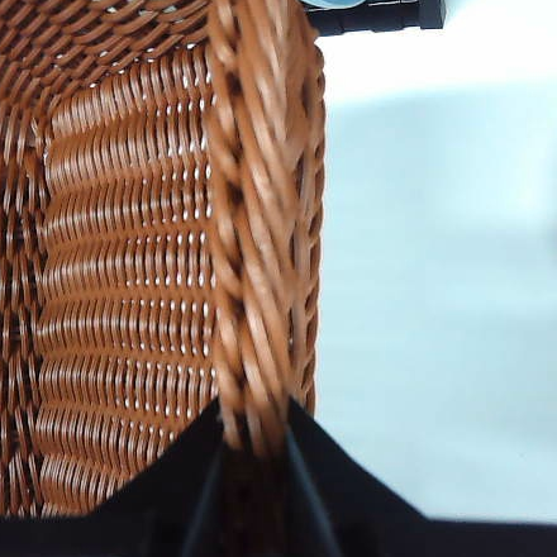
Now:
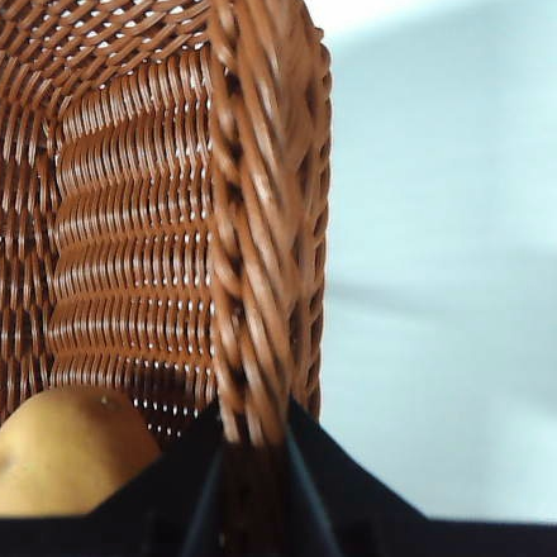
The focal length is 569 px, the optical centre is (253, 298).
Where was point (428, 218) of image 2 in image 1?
hidden
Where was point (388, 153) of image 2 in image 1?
hidden
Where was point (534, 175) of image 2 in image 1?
hidden
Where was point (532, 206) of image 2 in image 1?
hidden
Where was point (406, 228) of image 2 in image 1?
hidden
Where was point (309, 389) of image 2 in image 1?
moved
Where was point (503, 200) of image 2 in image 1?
hidden
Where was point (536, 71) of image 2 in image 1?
hidden
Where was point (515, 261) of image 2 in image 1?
hidden
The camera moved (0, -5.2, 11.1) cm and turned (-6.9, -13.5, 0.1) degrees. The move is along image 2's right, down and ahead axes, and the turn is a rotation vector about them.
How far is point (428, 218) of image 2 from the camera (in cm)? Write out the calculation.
Match in image 1: hidden, so can't triangulate
Estimated depth ≈ 29.6 cm
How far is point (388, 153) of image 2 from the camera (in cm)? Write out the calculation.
Match in image 1: hidden, so can't triangulate
Estimated depth ≈ 31.9 cm
